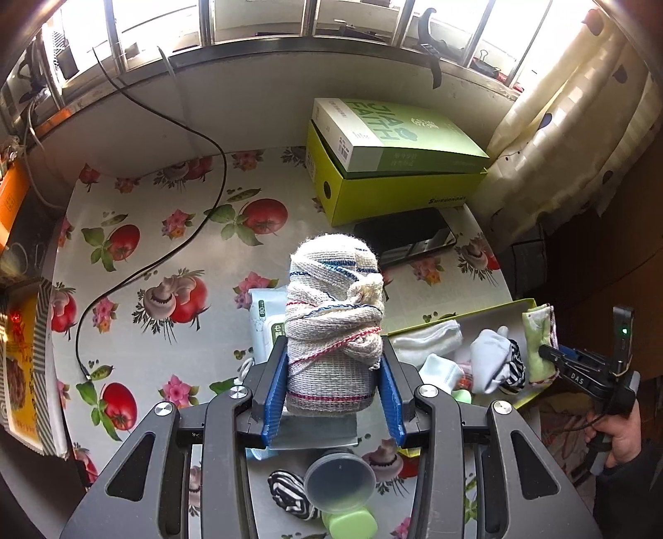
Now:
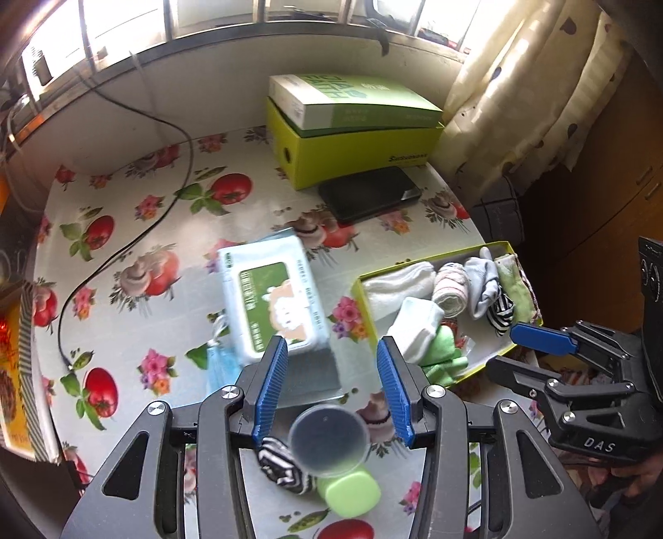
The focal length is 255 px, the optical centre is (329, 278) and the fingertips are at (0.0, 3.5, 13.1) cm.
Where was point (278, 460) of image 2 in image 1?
[289, 492]
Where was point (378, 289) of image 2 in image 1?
[404, 345]
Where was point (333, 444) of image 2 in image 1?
[343, 486]
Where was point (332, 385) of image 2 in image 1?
[349, 434]
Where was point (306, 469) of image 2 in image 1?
[314, 504]
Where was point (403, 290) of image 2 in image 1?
[428, 348]
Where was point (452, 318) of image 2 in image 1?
[469, 378]
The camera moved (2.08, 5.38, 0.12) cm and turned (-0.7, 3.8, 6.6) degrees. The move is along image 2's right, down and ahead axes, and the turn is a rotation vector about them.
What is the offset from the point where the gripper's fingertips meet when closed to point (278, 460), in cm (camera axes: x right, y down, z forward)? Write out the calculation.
Same point in image 1: (289, 492)
Lens distortion: too large to triangulate
Estimated depth ≈ 19.9 cm
Right of the camera ≈ -5.0 cm
Down from the camera ≈ 17.7 cm
Offset = (right, down, depth) - fingertips = (-5.0, 17.7, 19.9) - (0.0, 3.5, 13.1) = (-5.0, 14.2, 6.8) cm
Between the fingers? no
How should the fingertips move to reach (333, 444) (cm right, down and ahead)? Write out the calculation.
Same point in image 1: (343, 486)
Lens distortion: too large to triangulate
Estimated depth ≈ 18.9 cm
Right of the camera ≈ 0.3 cm
Down from the camera ≈ 14.5 cm
Offset = (right, down, depth) - fingertips = (0.3, 14.5, 18.9) - (0.0, 3.5, 13.1) = (0.3, 11.0, 5.8) cm
Between the fingers? no
